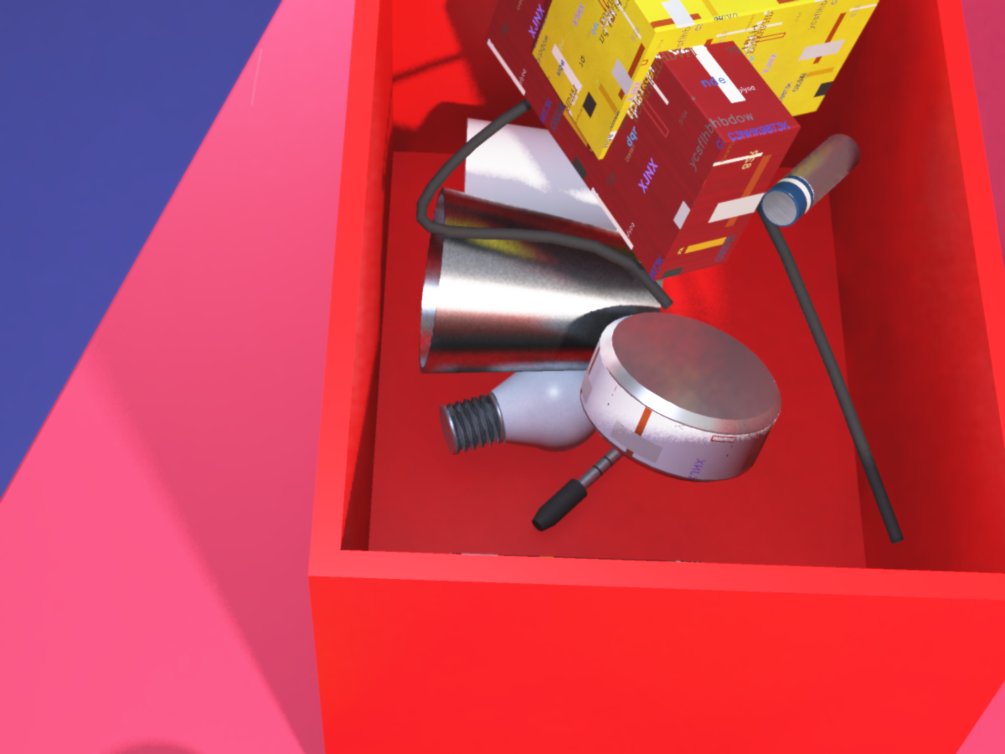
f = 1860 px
- the can seen at x=679, y=397 further from lens than the spot at x=229, y=38
Answer yes or no.
- no
- How far away from the viewer does the plug seen at x=572, y=493 sit? In centimetres, please.
- about 89.9 centimetres
- What's farther from the viewpoint: the battery seen at x=810, y=180 or the spot at x=83, y=159?
- the spot at x=83, y=159
- At what distance from the camera does the spot at x=746, y=4 appear? In centimetres, please.
- about 77.1 centimetres
